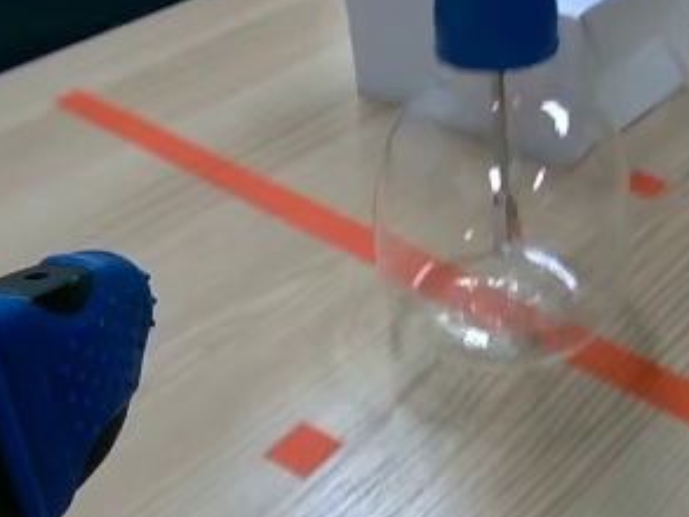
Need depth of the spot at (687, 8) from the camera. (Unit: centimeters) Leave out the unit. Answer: 47.8
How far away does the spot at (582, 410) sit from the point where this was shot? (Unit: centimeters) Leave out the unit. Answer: 31.7
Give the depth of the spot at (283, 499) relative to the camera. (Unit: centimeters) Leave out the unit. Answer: 30.1
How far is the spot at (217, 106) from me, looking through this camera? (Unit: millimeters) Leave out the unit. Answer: 544
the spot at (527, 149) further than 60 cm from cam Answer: no
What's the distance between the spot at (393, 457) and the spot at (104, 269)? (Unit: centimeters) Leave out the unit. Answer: 21.5
